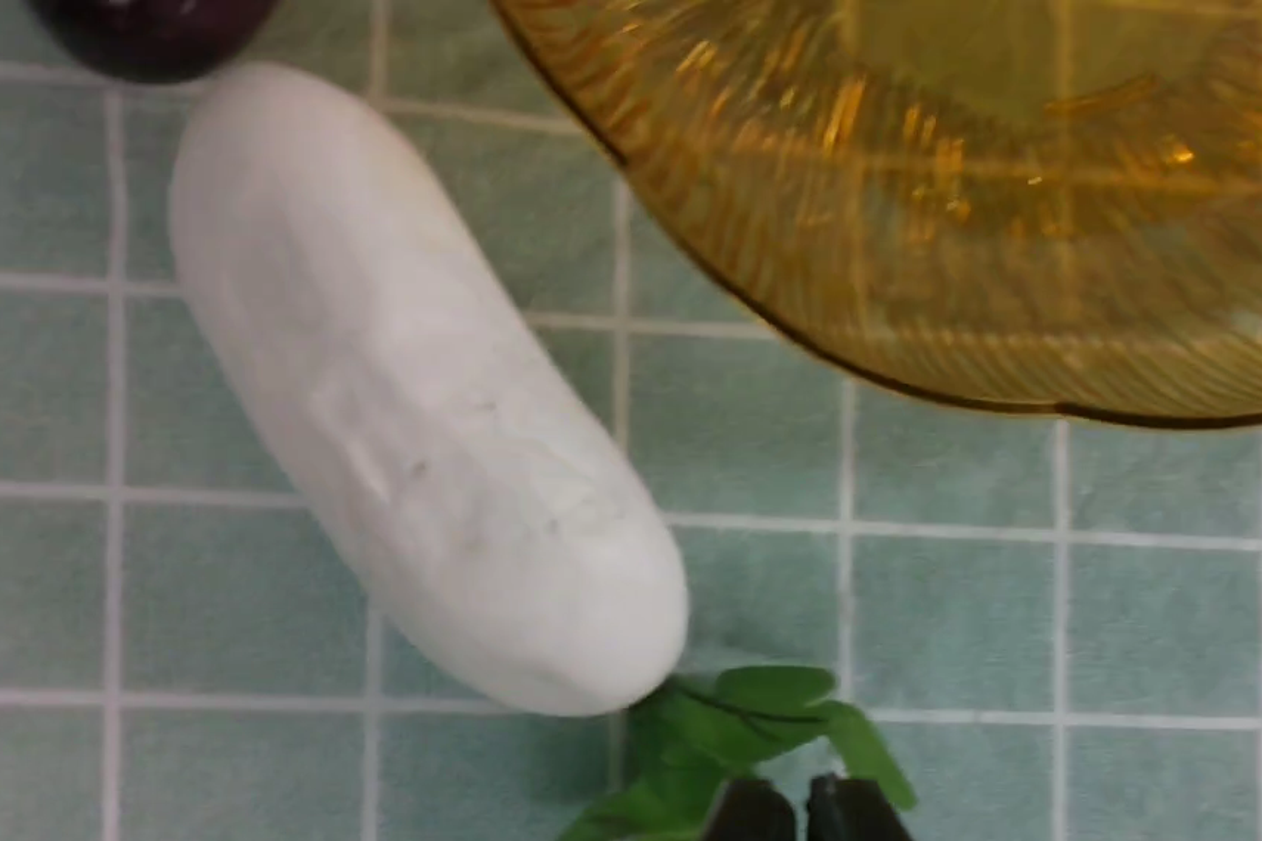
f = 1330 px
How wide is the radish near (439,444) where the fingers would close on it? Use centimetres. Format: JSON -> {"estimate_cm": 4.6}
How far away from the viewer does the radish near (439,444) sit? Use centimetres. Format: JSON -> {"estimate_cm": 21.1}
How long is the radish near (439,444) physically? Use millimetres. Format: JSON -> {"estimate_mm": 123}
